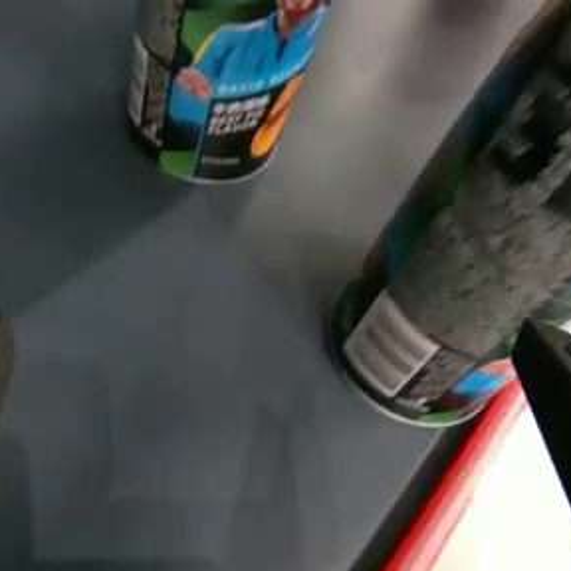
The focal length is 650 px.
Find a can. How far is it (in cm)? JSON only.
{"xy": [223, 50], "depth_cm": 20.7}
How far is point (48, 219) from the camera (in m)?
0.24
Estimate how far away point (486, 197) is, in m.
0.15
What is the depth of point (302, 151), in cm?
27.9
